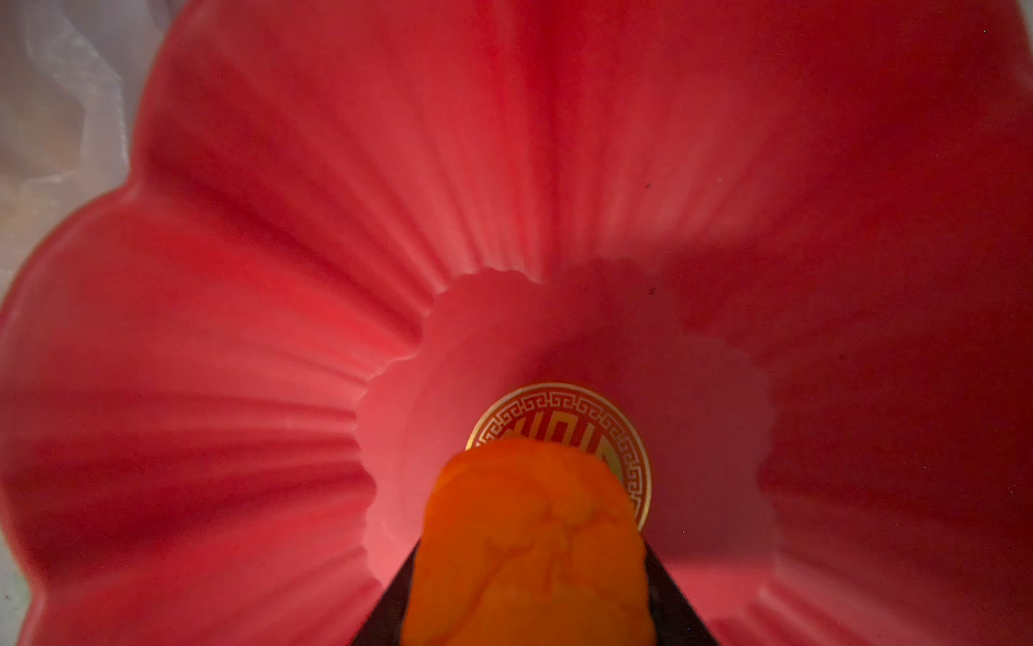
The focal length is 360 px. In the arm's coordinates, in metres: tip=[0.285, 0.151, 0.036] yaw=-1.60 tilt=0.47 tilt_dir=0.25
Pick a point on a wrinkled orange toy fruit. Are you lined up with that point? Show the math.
Wrinkled orange toy fruit: at (532, 548)
Going straight down, the gripper lands at: (529, 499)
Offset right in the image ≈ 0.007 m
Offset up in the image ≈ 0.014 m (as if seen from straight overhead; perspective puts the point's pixel below the landing spot)
Image right, in the arm's axes = (cos(yaw), sin(yaw)) = (cos(-1.60), sin(-1.60)) = (-0.029, -1.000)
Image up, in the arm's axes = (-sin(yaw), cos(yaw)) = (1.000, -0.029)
Move = offset right × image right + offset up × image up = 0.007 × (-0.029, -1.000) + 0.014 × (1.000, -0.029) = (0.014, -0.007) m
Target = tip + move = (0.285, 0.151) + (0.014, -0.007) = (0.299, 0.144) m
Length of the move = √(0.014² + (-0.007)²) = 0.016 m
Lined up (within 0.02 m)? 0.016 < 0.02, so yes
